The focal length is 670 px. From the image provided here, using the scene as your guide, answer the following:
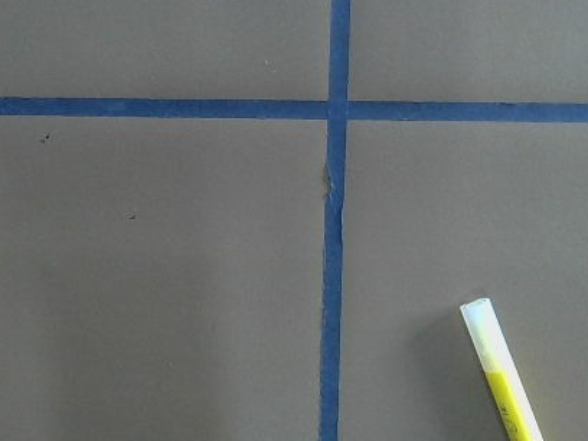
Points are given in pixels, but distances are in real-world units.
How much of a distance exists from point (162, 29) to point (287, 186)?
0.357ft

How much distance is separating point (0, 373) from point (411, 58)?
283mm

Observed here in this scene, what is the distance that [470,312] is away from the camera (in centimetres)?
35.9

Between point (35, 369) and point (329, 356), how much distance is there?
0.162m

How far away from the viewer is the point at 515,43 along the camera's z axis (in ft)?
1.177

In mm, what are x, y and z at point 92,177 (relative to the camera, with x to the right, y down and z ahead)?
(-110, -23, 357)

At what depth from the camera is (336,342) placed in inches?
14.31

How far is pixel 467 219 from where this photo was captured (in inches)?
14.26

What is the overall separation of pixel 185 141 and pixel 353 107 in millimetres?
92

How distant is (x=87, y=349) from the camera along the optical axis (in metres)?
0.361

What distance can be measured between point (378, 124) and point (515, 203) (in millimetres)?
83

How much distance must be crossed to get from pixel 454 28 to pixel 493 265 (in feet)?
0.419

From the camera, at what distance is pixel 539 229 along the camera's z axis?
363mm

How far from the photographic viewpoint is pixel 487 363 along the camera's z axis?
1.174 ft

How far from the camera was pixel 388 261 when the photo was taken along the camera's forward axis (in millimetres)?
362

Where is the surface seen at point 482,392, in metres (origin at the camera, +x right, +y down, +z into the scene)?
(0.100, 0.092, 0.366)

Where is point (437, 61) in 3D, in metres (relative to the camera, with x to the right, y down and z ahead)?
(0.076, -0.084, 0.358)

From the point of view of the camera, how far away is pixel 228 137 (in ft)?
1.174
